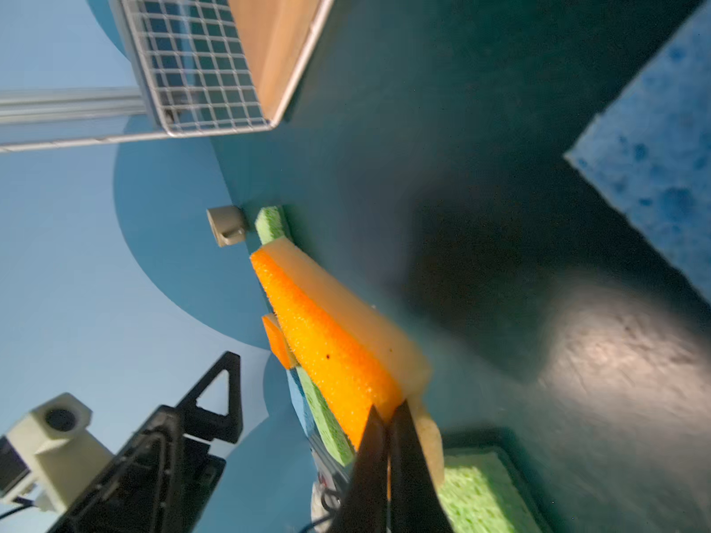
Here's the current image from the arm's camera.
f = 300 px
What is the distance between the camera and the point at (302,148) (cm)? Looks like 24.1 centimeters.
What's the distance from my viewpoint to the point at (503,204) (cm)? It's 10.1 centimeters away.
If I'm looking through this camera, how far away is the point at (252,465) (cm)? 70.6 centimeters from the camera.
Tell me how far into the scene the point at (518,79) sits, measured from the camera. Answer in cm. Roughly 8.3 centimeters from the viewpoint.
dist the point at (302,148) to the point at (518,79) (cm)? About 18.6 centimeters apart.
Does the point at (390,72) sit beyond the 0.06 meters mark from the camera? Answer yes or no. yes
